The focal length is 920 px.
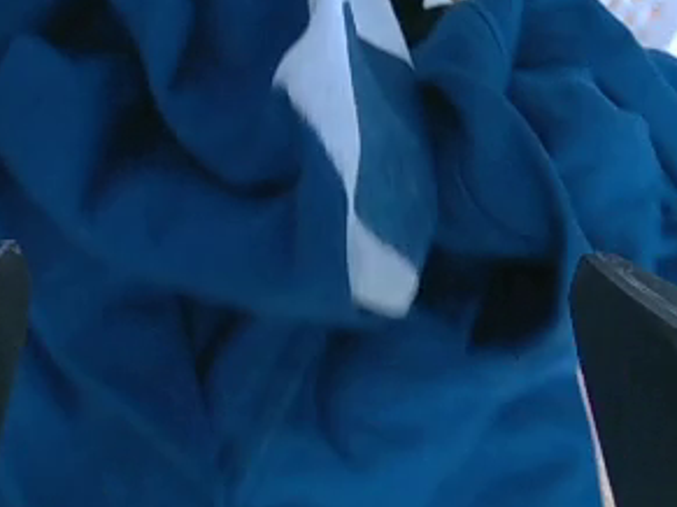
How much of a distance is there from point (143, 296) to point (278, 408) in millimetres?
42

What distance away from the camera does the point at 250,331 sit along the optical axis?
221 mm

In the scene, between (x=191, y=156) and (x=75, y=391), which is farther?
(x=75, y=391)

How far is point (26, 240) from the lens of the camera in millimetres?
219

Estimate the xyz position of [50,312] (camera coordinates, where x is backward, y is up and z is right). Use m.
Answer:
(-0.221, -0.014, -0.069)

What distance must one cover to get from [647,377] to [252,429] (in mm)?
119

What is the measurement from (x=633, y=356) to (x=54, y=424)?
0.505ft

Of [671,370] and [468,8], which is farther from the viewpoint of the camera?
[468,8]

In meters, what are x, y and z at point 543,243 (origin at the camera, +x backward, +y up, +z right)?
(-0.190, 0.002, 0.042)

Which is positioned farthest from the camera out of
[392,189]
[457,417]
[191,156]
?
[457,417]

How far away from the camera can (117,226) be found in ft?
0.63

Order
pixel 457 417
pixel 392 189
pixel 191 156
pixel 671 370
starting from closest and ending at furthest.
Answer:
1. pixel 671 370
2. pixel 392 189
3. pixel 191 156
4. pixel 457 417

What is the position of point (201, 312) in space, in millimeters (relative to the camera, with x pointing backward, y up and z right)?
(-228, -14, -34)

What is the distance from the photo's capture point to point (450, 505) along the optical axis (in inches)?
13.63

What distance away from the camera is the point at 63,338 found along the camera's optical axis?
8.76 inches

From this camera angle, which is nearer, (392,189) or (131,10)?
(392,189)

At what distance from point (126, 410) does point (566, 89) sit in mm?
126

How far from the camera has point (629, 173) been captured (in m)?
0.20

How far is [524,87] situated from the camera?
19.9cm

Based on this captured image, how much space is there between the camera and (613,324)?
136 mm

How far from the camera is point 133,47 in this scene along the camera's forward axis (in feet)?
0.74

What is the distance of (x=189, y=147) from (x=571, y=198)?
0.08m
